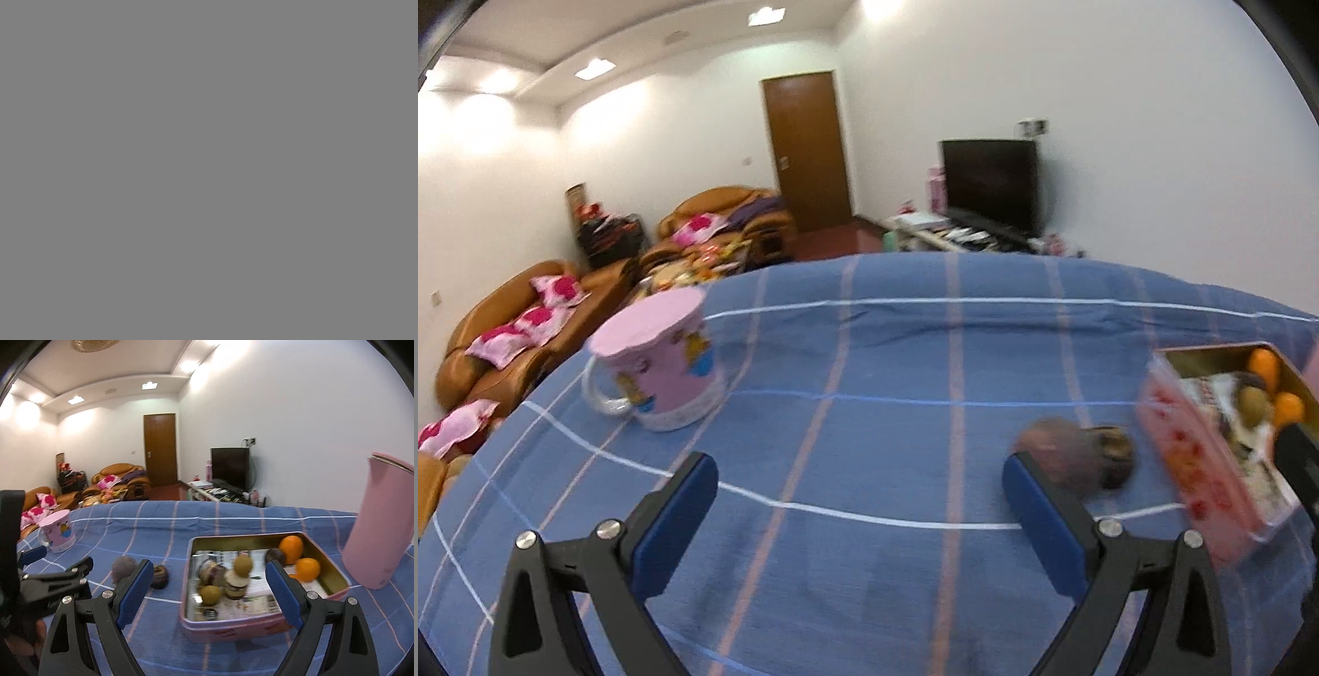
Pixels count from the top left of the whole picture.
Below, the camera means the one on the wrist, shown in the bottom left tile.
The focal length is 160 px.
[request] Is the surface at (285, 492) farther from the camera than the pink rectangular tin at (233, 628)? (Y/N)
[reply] Y.
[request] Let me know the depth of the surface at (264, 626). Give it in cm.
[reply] 12.0 cm.
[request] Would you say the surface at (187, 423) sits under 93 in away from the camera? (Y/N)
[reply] N.
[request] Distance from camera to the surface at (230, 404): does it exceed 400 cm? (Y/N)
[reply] N.
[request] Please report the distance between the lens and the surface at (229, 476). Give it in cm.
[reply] 176.7 cm.
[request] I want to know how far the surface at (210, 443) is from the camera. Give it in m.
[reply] 2.385 m.
